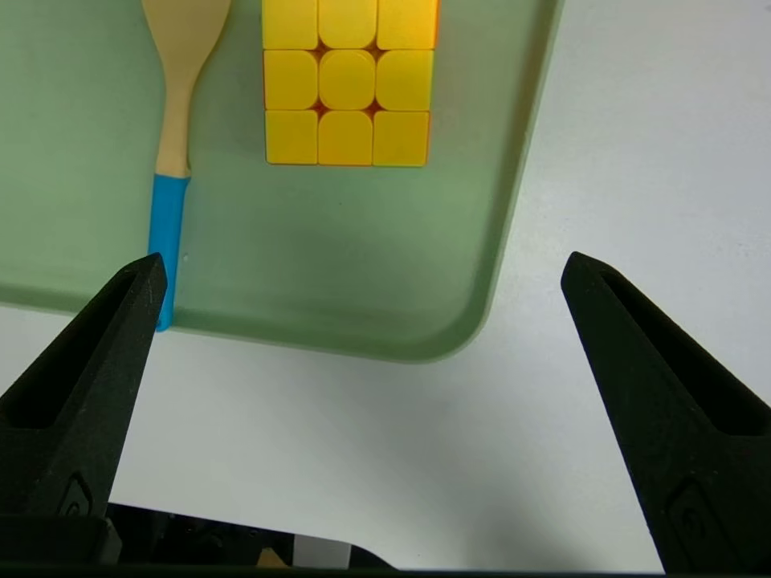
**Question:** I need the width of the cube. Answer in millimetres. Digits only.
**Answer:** 18

